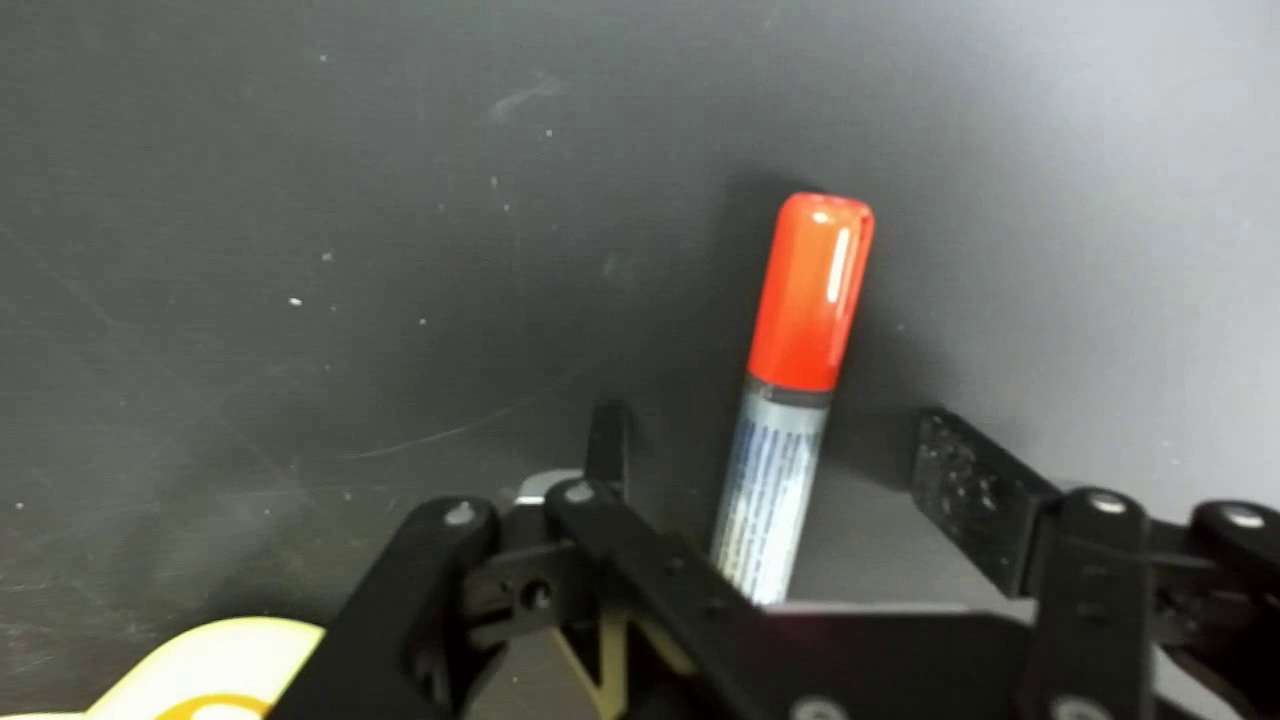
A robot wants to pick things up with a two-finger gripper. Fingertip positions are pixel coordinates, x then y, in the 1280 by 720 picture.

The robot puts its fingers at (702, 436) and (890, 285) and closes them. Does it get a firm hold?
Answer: No

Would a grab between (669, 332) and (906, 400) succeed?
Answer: Yes

